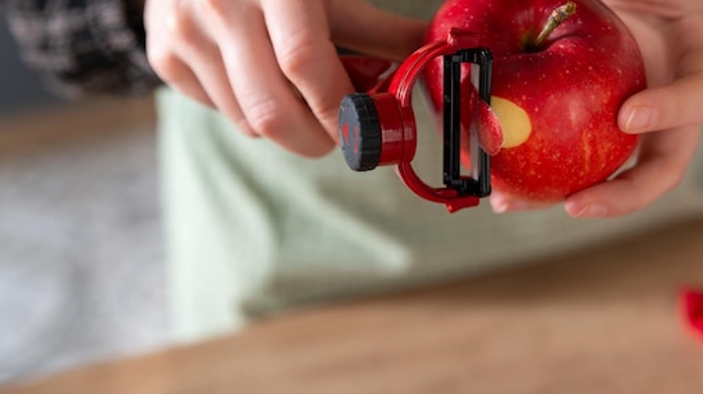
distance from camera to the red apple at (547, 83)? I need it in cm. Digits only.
51.8
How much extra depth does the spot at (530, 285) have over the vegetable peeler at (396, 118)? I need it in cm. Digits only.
23.4
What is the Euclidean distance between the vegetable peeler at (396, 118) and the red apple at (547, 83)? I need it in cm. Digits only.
6.0
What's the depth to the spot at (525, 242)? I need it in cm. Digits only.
73.5
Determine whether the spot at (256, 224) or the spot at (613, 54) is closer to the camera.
spot at (613, 54)
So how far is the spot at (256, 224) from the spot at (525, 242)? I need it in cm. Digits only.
13.3
